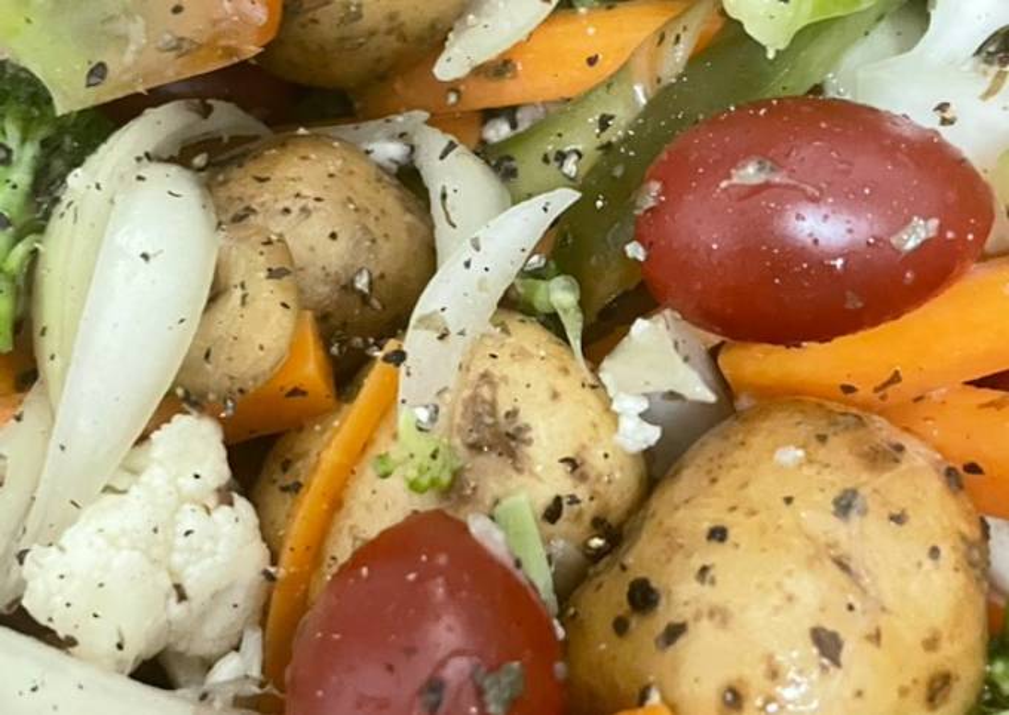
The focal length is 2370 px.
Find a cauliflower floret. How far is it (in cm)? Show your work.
Position in the image: (156, 558)
Edge pixels: (73, 650), (230, 475)
Size in pixels = √((230 − 73)² + (650 − 475)²) = 235 px
Physical size ≈ 2.4 cm
Distance = focal length × physical size / size in pixels = 2370 × 2.4 / 235 = 24.2 cm
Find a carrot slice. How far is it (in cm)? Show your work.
Position in the image: (321, 515)
Edge pixels: (264, 672), (392, 346)
Size in pixels = √((392 − 264)² + (672 − 346)²) = 350 px
Physical size ≈ 3.6 cm
Distance = focal length × physical size / size in pixels = 2370 × 3.6 / 350 = 24.4 cm
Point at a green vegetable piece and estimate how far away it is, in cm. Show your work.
Position in the image: (527, 545)
Edge pixels: (508, 497), (555, 613)
Size in pixels = √((555 − 508)² + (613 − 497)²) = 125 px
Physical size ≈ 1.2 cm
Distance = focal length × physical size / size in pixels = 2370 × 1.2 / 125 = 22.8 cm
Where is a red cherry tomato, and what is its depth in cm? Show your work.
Position in the image: (809, 220)
Edge pixels: (640, 235), (993, 202)
Size in pixels = √((993 − 640)² + (235 − 202)²) = 355 px
Physical size ≈ 3.5 cm
Distance = focal length × physical size / size in pixels = 2370 × 3.5 / 355 = 23.4 cm
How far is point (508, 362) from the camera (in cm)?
24.3
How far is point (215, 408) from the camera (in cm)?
24.7
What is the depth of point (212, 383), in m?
0.246
